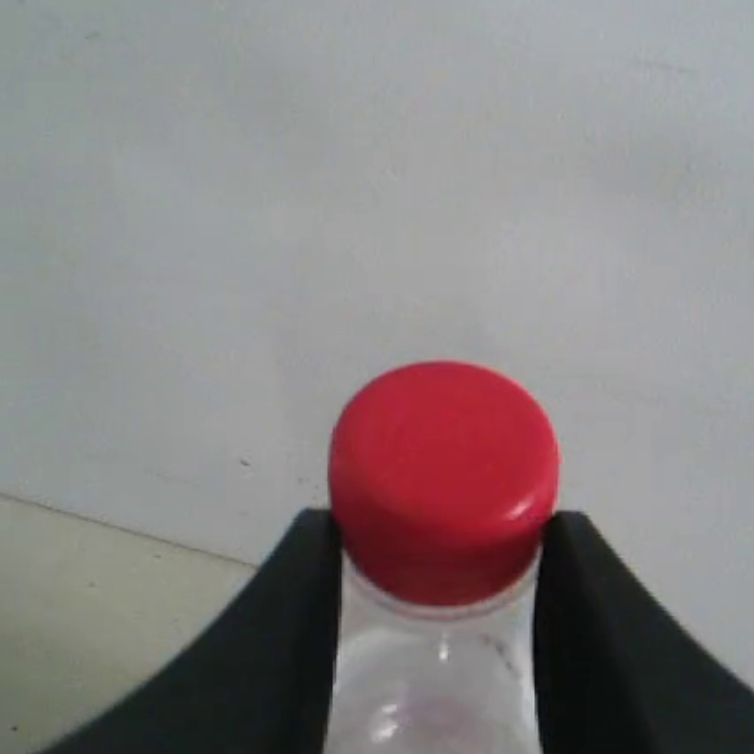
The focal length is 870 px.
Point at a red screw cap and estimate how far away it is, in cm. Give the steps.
Position in the image: (443, 478)
Edges: (330, 484), (558, 484)
Size in the image = 558 - 330 = 228 px
Real size: about 2.9 cm
Depth = focal length * real size / size in the image = 870 * 2.9 / 228 = 11.1 cm
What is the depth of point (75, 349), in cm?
30.9
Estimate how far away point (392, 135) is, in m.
0.215
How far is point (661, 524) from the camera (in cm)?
29.2
